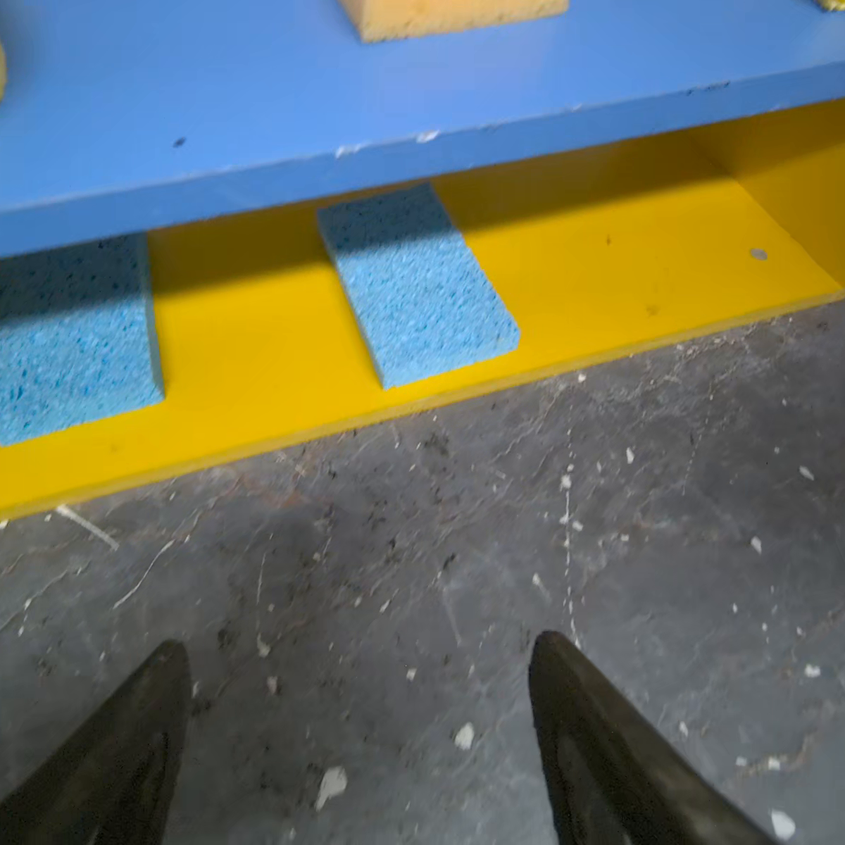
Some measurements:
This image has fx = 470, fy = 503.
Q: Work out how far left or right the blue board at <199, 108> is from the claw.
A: 44 mm to the left
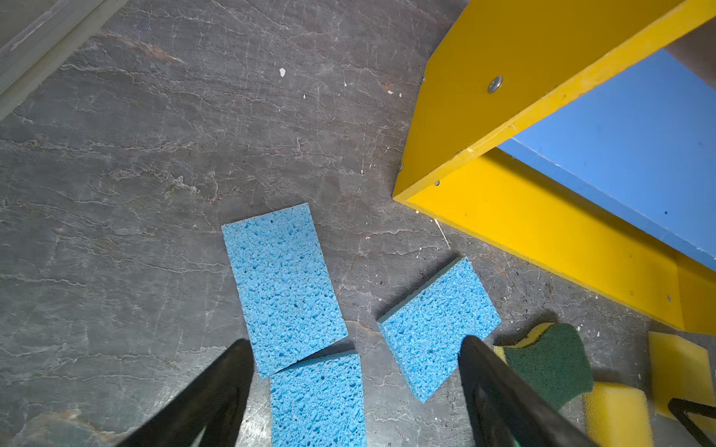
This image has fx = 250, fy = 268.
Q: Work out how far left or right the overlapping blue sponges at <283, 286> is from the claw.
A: 63 mm to the left
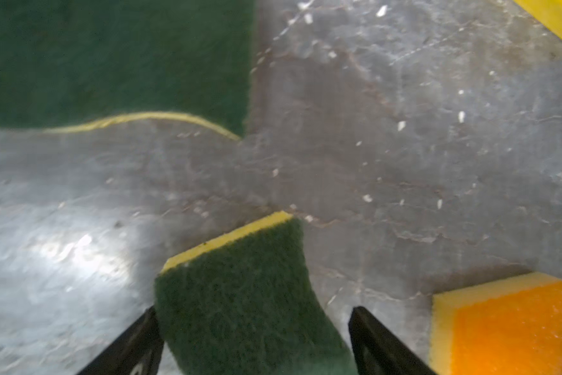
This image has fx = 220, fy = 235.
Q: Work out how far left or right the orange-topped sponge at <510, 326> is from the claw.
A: 167 mm to the right
